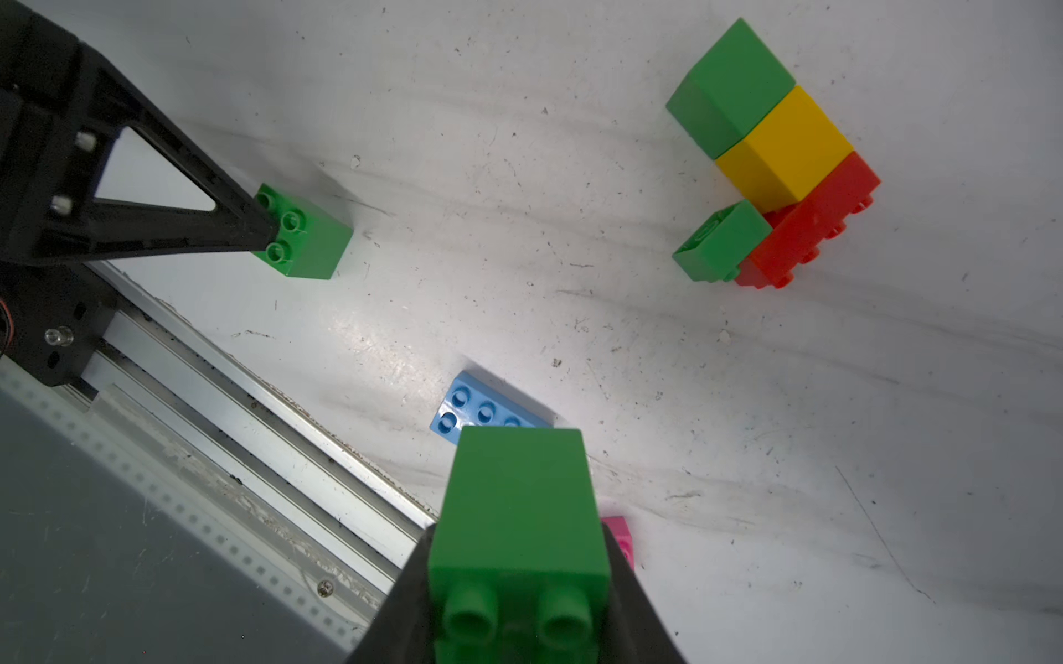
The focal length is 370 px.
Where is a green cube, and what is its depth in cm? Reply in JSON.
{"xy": [308, 247], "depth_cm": 18.9}
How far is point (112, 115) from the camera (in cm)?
13.2
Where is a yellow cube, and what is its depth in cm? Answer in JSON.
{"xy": [791, 150], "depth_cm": 17.2}
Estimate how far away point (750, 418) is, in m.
0.215
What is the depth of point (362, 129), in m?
0.214
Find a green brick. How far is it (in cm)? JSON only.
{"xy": [739, 81], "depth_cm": 17.1}
